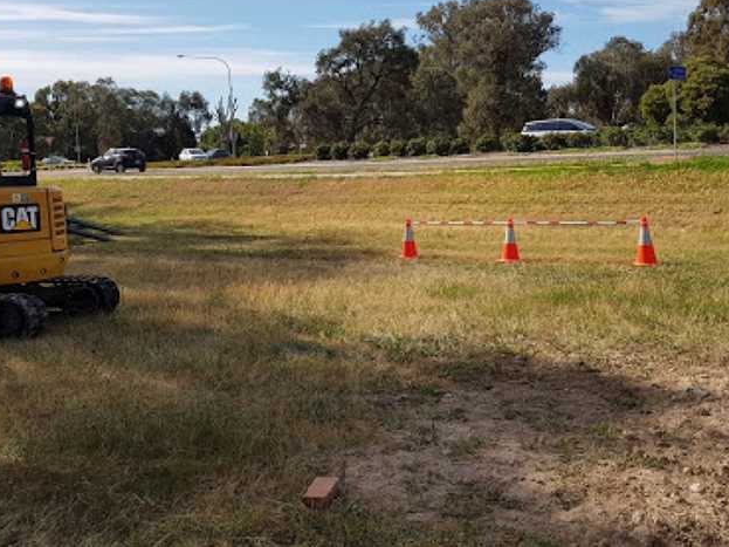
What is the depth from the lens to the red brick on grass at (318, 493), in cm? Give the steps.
Edges: (304, 491), (338, 491)
Real size across the view ≈ 18.3 cm
Apparent size = 338 - 304 = 34 px
Focal length ≈ 900 px
Distance from the camera = focal length * real size / apparent size = 900 * 18.3 / 34 = 484.4 cm
